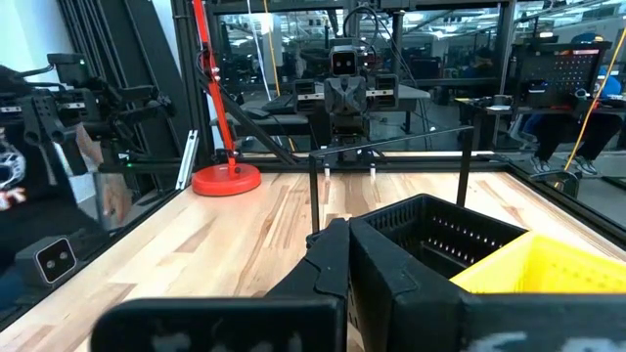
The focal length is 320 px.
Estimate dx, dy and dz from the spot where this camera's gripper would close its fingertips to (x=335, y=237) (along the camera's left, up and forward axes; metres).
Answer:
(0.006, 0.002, -0.023)

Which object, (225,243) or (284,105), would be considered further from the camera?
(284,105)

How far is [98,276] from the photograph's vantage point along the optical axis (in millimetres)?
411

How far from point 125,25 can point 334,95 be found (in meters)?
2.795

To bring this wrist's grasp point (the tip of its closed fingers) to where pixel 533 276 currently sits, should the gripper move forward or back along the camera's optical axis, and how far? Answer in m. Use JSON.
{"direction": "forward", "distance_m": 0.136}

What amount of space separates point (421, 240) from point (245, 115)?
555mm

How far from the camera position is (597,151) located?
9.024ft

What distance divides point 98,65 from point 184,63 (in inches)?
91.88

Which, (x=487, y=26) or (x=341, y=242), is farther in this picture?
(x=487, y=26)

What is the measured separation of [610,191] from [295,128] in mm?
3303

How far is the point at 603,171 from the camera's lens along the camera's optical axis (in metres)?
3.014

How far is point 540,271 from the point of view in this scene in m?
0.242

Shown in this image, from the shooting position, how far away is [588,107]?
86.56 inches

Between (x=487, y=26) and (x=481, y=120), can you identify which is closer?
(x=481, y=120)

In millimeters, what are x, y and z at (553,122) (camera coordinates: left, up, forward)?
(-1987, 470, 2682)

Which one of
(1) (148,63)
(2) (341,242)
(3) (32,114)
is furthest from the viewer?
(1) (148,63)

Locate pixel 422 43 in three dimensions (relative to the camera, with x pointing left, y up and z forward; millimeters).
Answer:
(-1218, 1594, 3758)

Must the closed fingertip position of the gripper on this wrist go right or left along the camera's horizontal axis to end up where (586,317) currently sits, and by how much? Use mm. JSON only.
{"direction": "right", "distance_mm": 19}

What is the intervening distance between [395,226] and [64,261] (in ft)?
1.350

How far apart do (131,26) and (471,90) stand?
11.678ft

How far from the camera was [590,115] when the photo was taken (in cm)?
242.8

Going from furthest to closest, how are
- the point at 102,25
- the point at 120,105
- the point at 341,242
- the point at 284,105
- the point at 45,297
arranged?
the point at 102,25 → the point at 284,105 → the point at 120,105 → the point at 45,297 → the point at 341,242

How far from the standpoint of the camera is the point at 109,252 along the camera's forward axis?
46.4 centimetres

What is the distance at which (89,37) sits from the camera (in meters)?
2.368

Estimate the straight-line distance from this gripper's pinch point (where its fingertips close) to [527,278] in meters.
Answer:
0.216

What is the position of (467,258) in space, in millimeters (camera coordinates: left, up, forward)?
(-143, -78, 308)

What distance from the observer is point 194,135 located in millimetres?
763
